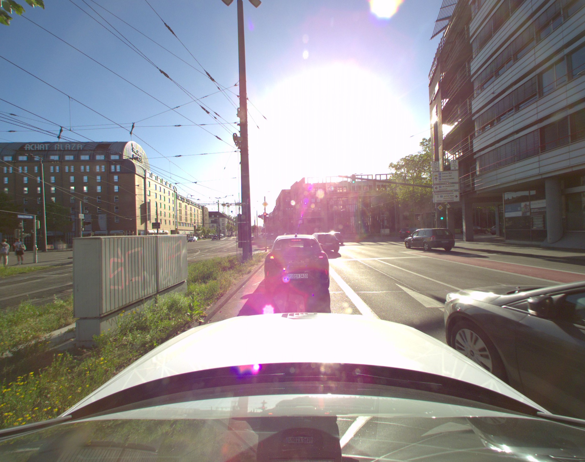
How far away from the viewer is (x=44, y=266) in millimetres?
13743

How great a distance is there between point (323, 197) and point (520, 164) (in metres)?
60.7

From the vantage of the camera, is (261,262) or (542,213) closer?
(261,262)

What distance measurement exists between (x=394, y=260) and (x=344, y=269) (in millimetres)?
3786

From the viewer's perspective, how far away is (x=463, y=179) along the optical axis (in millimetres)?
22669

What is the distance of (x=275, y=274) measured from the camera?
17.6 feet

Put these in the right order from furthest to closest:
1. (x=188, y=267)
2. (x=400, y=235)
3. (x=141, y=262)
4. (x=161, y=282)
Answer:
(x=400, y=235), (x=188, y=267), (x=161, y=282), (x=141, y=262)

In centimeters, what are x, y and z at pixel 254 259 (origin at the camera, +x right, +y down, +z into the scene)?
(-221, 154, 1145)

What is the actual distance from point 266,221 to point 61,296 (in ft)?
42.0

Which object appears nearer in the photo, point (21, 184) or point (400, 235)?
point (400, 235)

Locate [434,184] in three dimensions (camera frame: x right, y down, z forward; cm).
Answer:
(1281, -417, 2029)

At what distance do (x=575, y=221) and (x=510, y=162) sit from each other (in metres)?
5.02

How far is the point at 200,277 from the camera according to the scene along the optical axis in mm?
6943

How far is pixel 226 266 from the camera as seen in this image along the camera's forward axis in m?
9.72

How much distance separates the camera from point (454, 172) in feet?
65.4

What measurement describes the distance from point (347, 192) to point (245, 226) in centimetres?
6808

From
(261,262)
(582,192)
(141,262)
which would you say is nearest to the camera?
(141,262)

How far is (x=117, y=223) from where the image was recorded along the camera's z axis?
59.3 meters

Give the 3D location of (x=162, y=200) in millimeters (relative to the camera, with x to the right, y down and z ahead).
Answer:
(-47148, -10268, 77071)

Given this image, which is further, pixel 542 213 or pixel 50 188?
pixel 50 188

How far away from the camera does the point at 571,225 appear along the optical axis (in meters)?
13.0

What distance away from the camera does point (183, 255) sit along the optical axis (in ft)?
16.8

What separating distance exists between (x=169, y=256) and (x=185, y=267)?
66 cm
